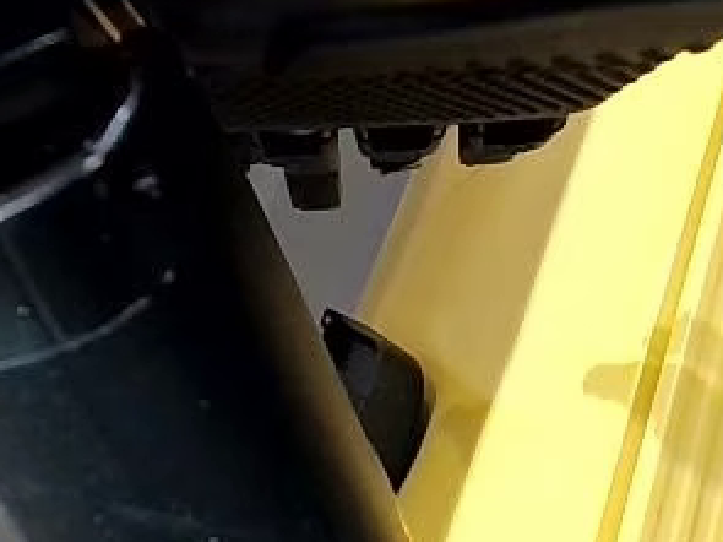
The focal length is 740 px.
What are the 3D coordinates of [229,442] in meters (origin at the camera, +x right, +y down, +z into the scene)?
(-0.010, 0.013, 0.054)

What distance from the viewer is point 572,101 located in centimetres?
7.5

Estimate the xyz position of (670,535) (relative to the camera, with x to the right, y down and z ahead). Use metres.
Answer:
(0.092, 0.079, 0.226)

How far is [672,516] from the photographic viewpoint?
22.8 cm

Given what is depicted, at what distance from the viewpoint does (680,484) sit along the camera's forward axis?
0.761 feet

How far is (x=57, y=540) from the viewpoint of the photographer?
2.19 inches

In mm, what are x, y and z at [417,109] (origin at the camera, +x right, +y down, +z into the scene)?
(5, -16, 73)

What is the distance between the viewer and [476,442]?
33.2 centimetres

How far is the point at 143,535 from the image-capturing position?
0.055 m

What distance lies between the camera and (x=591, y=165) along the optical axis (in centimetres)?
36.9

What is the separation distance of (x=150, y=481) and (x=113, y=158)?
24mm

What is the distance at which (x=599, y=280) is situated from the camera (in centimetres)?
30.8

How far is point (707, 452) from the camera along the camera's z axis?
23.8cm
